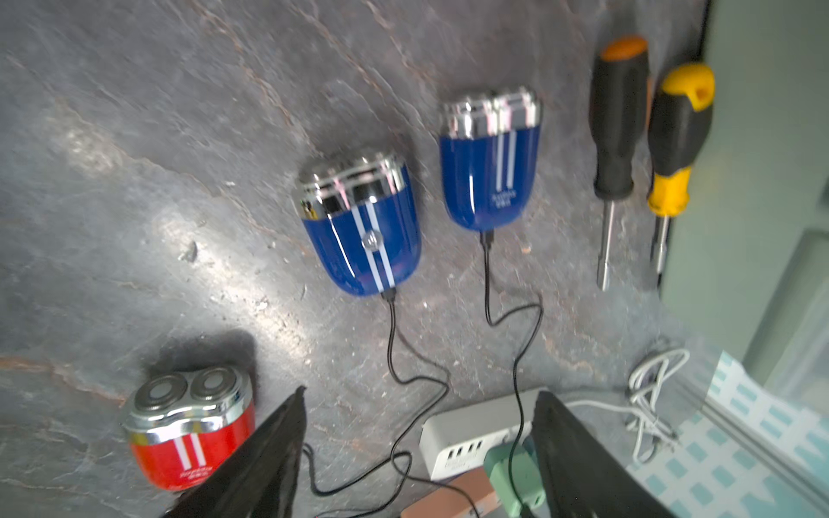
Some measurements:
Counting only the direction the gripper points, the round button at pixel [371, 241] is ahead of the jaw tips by 6.5 cm.
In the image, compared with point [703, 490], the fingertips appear higher.
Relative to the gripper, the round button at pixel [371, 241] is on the left.
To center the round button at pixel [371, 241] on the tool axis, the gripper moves 2.2 cm to the left and 2.9 cm up.
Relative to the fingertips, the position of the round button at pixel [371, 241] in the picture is higher.
